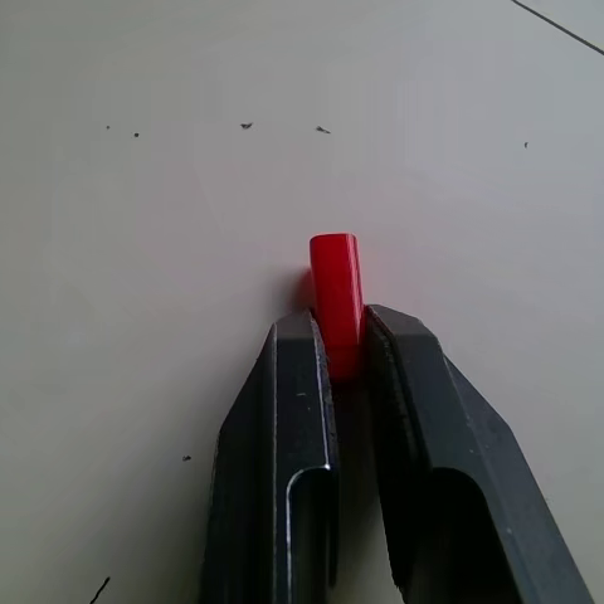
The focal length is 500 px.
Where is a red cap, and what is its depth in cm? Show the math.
Location: (335, 252)
Endpoints: (331, 235), (346, 379)
Span in the image = √((346 − 331)² + (379 − 235)²) = 145 px
Physical span ≈ 2.9 cm
Depth = focal length × physical span ÷ span in the image = 500 × 2.9 ÷ 145 = 10.0 cm
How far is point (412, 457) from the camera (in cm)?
6.3
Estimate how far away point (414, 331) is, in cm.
7.9
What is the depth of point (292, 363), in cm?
7.3
